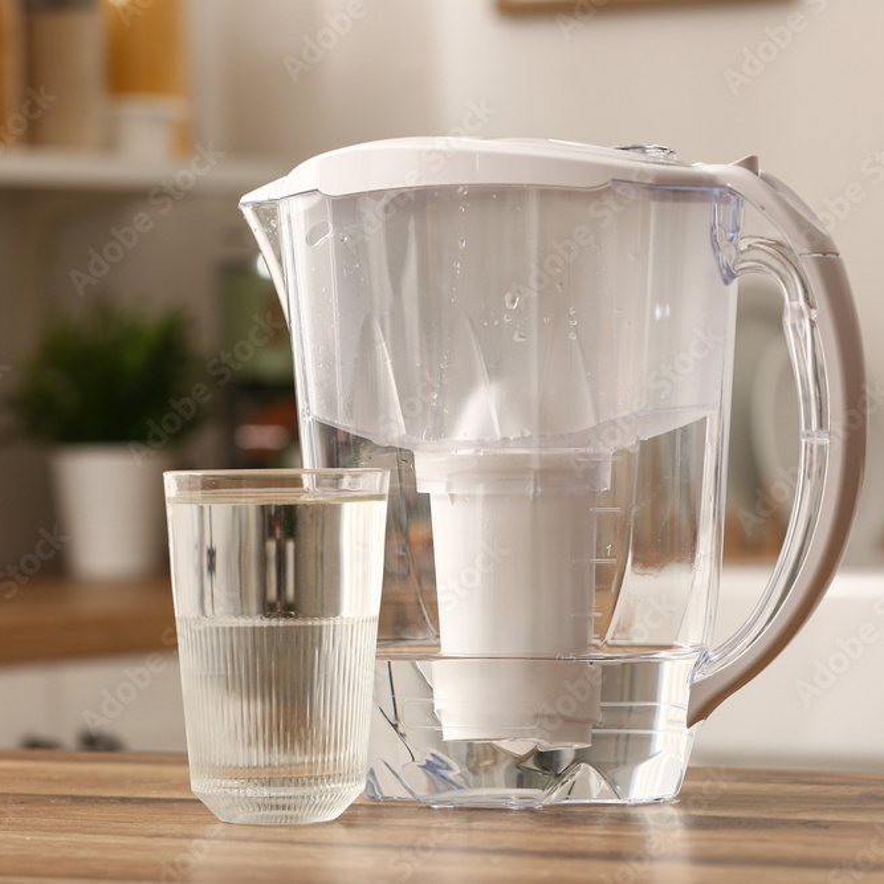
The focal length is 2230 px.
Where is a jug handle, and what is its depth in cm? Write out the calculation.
Location: (819, 424)
Edge pixels: (760, 671), (811, 210)
Span in the image = sqrt((811 - 760)^2 + (671 - 210)^2) = 464 px
Actual span ≈ 18.4 cm
Depth = focal length * actual span / span in the image = 2230 * 18.4 / 464 = 88.4 cm
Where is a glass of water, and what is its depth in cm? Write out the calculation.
Location: (276, 634)
Edge pixels: (276, 822), (278, 469)
Span in the image = sqrt((278 - 276)^2 + (822 - 469)^2) = 353 px
Actual span ≈ 13.1 cm
Depth = focal length * actual span / span in the image = 2230 * 13.1 / 353 = 82.8 cm
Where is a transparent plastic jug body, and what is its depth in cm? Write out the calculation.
Location: (552, 457)
Edge pixels: (498, 145), (605, 797)
Span in the image = sqrt((605 - 498)^2 + (797 - 145)^2) = 661 px
Actual span ≈ 26.0 cm
Depth = focal length * actual span / span in the image = 2230 * 26.0 / 661 = 87.7 cm
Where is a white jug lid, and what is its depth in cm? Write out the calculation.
Location: (484, 166)
Edge pixels: (241, 202), (754, 162)
Span in the image = sqrt((754 - 241)^2 + (202 - 162)^2) = 515 px
Actual span ≈ 20.0 cm
Depth = focal length * actual span / span in the image = 2230 * 20.0 / 515 = 86.6 cm
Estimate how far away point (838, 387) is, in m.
0.88
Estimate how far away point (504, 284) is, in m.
0.87
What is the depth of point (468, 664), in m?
0.87
